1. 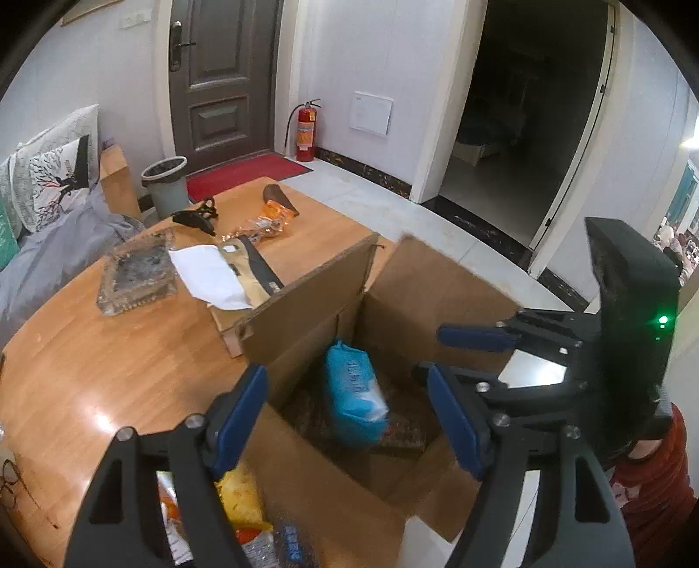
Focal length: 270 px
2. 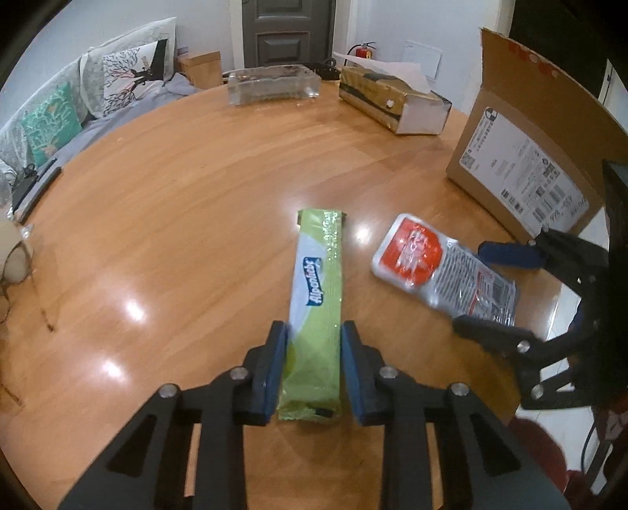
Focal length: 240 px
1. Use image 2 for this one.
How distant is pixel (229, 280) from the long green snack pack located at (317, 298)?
Roughly 2.4 in.
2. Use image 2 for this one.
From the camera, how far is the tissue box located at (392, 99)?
Depth: 9.5 in.
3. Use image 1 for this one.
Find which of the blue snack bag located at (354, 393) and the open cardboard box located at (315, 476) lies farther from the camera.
The blue snack bag, by depth.
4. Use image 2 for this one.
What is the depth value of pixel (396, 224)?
Its depth is about 6.7 in.
